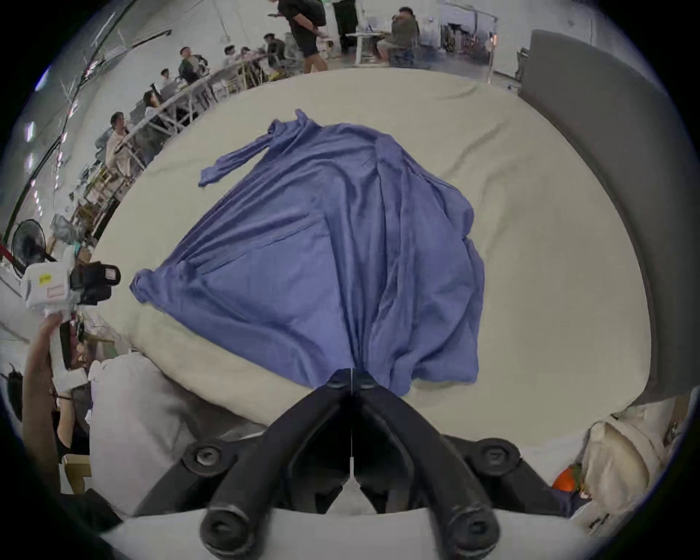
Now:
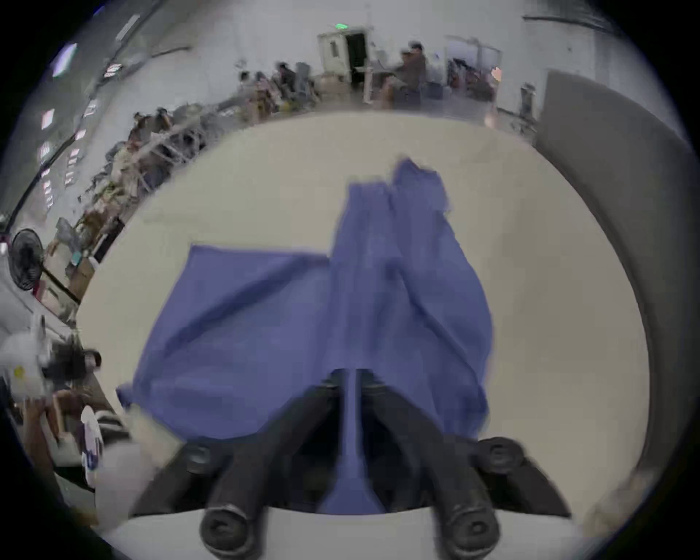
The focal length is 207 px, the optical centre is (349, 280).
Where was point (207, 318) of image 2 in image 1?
[211, 212]
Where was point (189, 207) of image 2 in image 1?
[190, 153]
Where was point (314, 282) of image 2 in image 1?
[304, 168]
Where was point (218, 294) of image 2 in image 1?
[222, 193]
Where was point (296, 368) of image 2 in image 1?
[287, 221]
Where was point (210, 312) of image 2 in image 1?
[214, 207]
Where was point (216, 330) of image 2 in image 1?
[218, 216]
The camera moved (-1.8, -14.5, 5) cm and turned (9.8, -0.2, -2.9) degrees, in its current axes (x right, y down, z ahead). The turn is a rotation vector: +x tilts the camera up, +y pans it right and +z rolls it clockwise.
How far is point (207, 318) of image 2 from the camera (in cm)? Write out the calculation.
Same point in image 1: (211, 212)
Lens distortion: too large to triangulate
Depth ≈ 28.2 cm
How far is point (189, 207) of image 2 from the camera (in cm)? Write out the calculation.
Same point in image 1: (190, 153)
Lens distortion: too large to triangulate
Depth ≈ 50.0 cm
